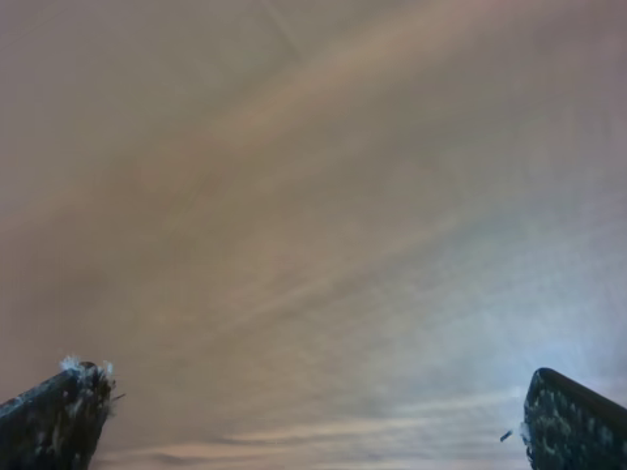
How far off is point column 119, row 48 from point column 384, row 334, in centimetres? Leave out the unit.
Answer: 39.5
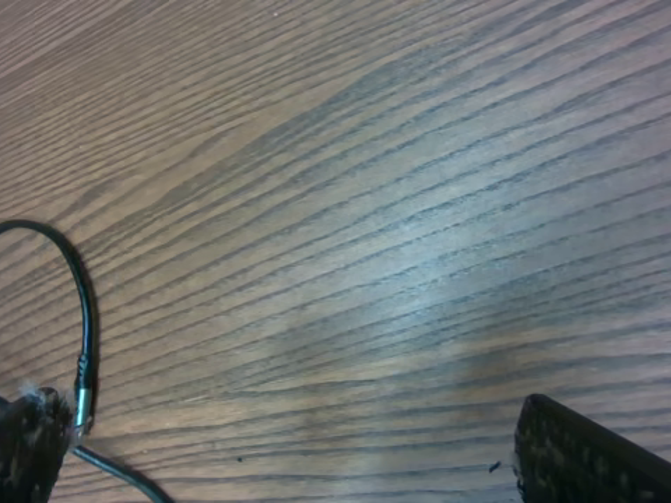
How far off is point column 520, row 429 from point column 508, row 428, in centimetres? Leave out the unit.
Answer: 7.7
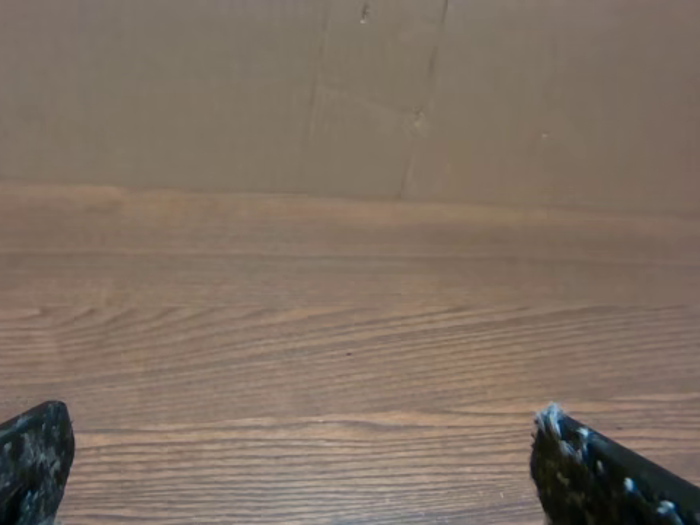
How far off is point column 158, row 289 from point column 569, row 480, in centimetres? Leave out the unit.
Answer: 37.0
